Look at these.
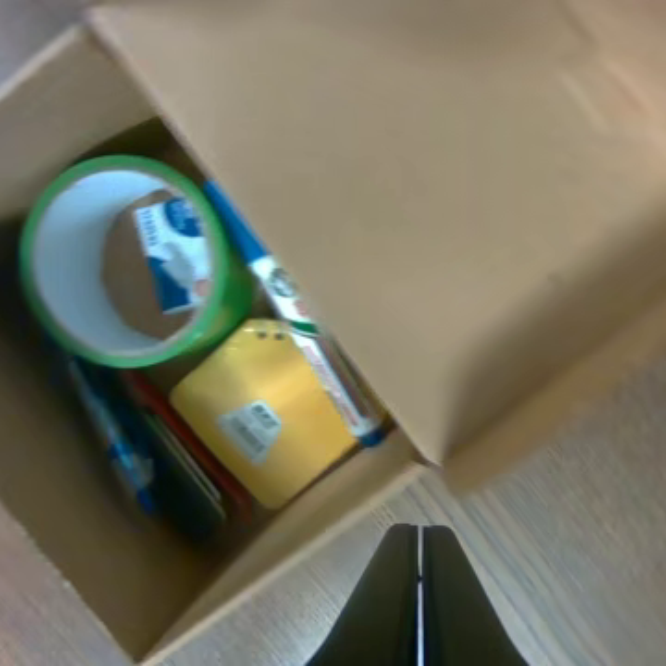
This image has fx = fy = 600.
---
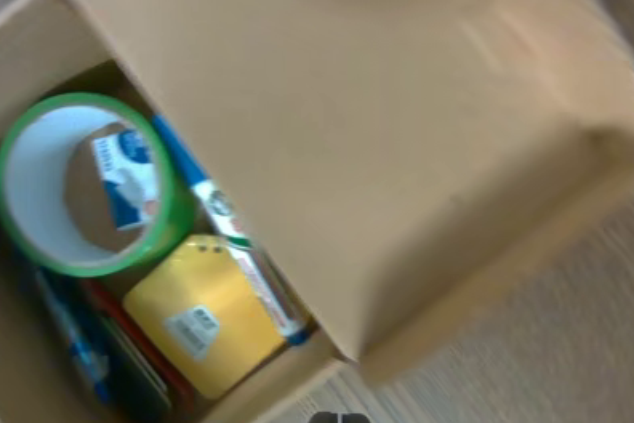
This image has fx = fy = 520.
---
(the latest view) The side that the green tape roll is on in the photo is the left.
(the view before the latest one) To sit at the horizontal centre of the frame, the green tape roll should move right.
